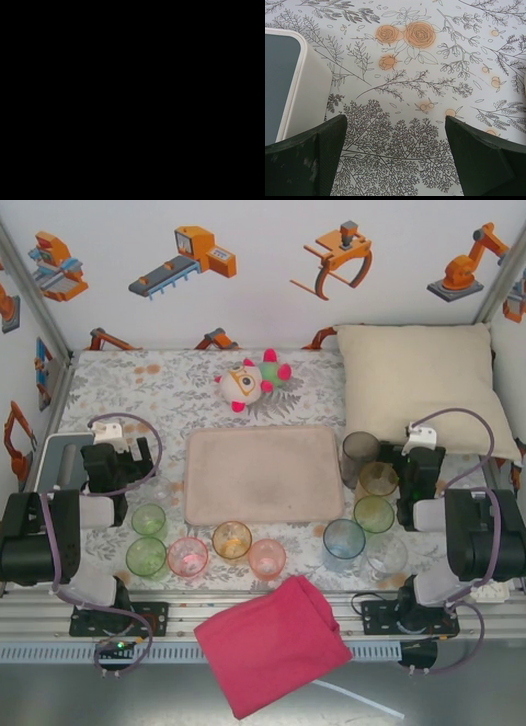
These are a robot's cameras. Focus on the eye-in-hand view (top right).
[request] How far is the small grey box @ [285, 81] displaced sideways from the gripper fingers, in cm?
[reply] 8.4 cm left
